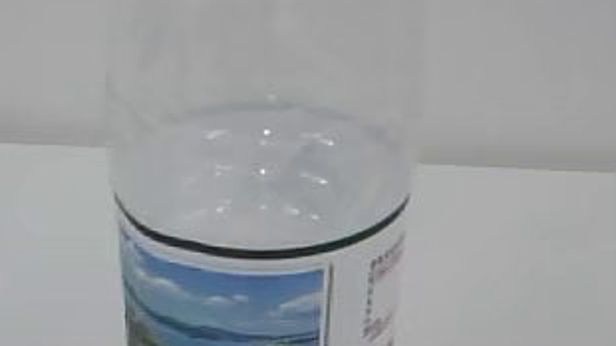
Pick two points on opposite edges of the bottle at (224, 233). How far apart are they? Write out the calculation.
Real size ≈ 5.5 cm
Edges: (122, 231), (402, 239)
Size in the image = √((402 - 122)² + (239 - 231)²) = 280 px
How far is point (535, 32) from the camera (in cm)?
42.4
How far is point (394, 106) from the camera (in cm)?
45.4
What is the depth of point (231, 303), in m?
0.188
